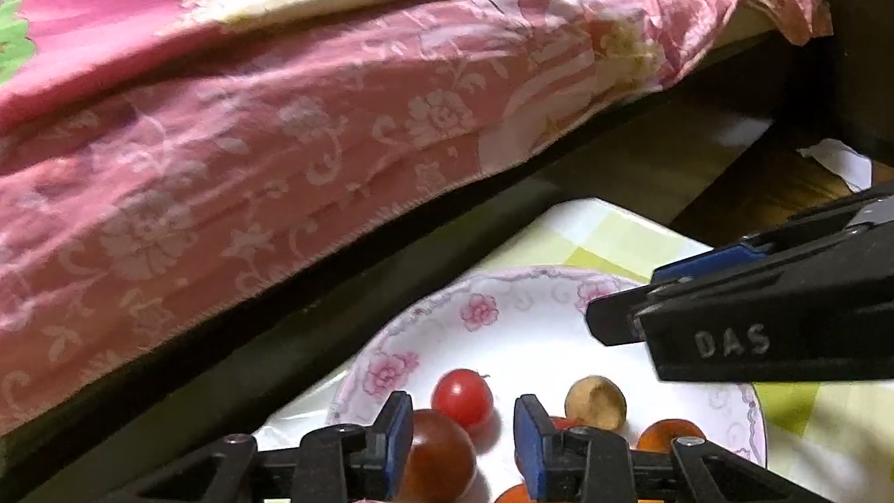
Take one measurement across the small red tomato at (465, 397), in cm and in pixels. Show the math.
True span ≈ 2.8 cm
Edges: (439, 380), (492, 415)
Apparent span = √((492 − 439)² + (415 − 380)²) = 64 px
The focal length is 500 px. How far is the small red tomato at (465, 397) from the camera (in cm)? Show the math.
Distance = focal length × true span ÷ apparent span = 500 × 2.8 ÷ 64 = 21.9 cm
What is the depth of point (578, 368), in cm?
24.0
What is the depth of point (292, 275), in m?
0.24
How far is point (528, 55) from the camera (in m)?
0.29
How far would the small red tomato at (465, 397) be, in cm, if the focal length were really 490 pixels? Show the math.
Distance = focal length × true span ÷ apparent span = 490 × 2.8 ÷ 64 = 21.4 cm
